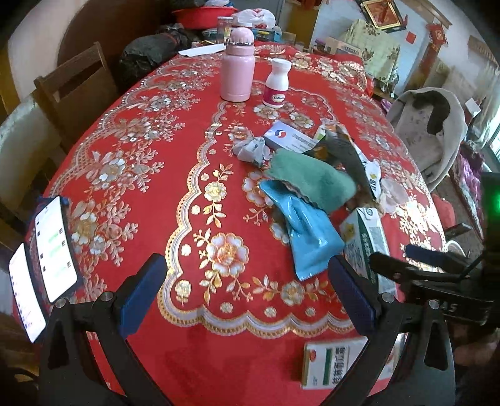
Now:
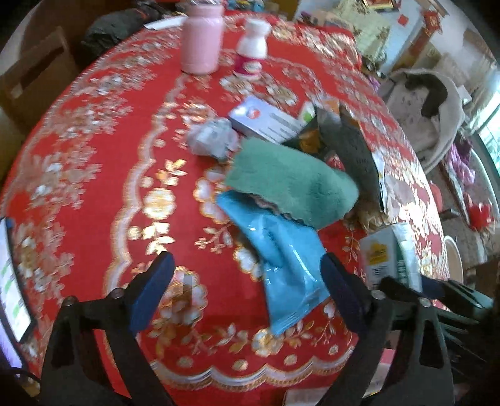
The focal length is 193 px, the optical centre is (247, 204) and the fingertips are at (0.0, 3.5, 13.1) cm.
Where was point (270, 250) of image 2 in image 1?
[295, 219]
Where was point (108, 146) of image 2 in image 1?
[168, 150]
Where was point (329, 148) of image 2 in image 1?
[335, 158]
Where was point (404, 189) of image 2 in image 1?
[399, 190]
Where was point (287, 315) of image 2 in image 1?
[308, 269]
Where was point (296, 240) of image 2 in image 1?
[313, 216]
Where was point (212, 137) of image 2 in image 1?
[254, 147]
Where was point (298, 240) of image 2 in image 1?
[314, 216]
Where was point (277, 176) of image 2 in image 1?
[299, 171]
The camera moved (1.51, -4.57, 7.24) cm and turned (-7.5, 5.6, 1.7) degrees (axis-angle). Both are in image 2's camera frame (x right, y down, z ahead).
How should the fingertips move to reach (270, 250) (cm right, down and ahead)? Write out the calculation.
Match in image 1: (295, 219)
Lens distortion: small
Without the rotation = (295, 219) rotated by (7.5, -5.6, -1.7) degrees = (275, 193)
Parallax in y = 193 − 250 = -57 px
Pixels from centre = 193 − 204 = -11 px
Depth = (focal length × move down − pixels from centre × move ahead) ÷ parallax = (193 × (-4.57) − (-11) × 7.24) ÷ (-57) = (-882.01 − (-79.64)) ÷ (-57) = -802.37 ÷ (-57) = 14.1 cm
Right of the camera ≈ 1.8 cm
Down from the camera ≈ 3.5 cm
Offset = (right, down, depth) − fingertips = (1.8, 3.5, 14.1) − (0.0, 3.5, 13.1) = (1.8, 0.0, 1.0) cm
Between the fingers? maybe
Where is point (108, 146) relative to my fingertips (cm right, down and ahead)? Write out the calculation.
Match in image 1: (168, 150)
Lens distortion: too large to triangulate
Depth by eye ≈ 17.9 cm
Right of the camera ≈ -16.6 cm
Down from the camera ≈ -6.9 cm
Offset = (right, down, depth) − fingertips = (-16.6, -6.9, 17.9) − (0.0, 3.5, 13.1) = (-16.6, -10.4, 4.8) cm
Between the fingers? no
